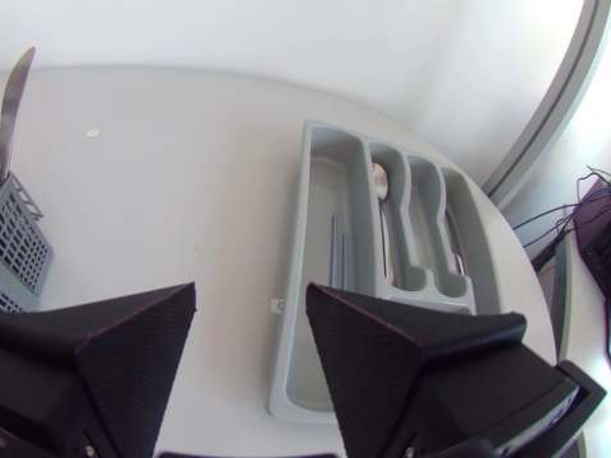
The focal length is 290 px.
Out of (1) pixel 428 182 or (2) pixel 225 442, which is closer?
(2) pixel 225 442

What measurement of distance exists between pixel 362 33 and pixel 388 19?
0.226ft

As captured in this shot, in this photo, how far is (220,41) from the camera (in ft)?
1.612

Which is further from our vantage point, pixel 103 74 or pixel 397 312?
pixel 103 74

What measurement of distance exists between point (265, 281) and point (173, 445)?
182 millimetres

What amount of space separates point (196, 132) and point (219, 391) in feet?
1.156

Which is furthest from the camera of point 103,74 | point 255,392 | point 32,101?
point 103,74

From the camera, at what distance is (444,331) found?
5.9 centimetres

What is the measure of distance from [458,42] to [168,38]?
64.8 centimetres

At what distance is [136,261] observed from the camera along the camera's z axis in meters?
0.254

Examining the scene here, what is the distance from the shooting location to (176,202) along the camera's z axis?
311 mm

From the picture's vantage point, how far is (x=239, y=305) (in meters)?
0.263

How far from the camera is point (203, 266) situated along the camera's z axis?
10.82 inches

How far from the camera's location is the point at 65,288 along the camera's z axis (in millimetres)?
209

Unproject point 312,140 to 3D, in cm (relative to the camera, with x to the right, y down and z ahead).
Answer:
(1.2, -12.2, 38.9)

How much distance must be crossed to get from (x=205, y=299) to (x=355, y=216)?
201 mm

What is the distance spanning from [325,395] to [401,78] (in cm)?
63.3

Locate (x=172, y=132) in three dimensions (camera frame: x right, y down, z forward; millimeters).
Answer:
(-195, -144, 382)

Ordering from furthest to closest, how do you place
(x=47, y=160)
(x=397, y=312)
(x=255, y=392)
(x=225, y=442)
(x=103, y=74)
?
(x=103, y=74) → (x=47, y=160) → (x=255, y=392) → (x=225, y=442) → (x=397, y=312)

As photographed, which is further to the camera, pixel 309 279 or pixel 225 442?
pixel 309 279

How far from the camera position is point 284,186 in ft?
1.231

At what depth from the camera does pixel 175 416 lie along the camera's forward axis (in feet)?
0.604

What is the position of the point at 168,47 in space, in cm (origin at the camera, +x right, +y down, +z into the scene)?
(-28.0, -39.5, 48.3)
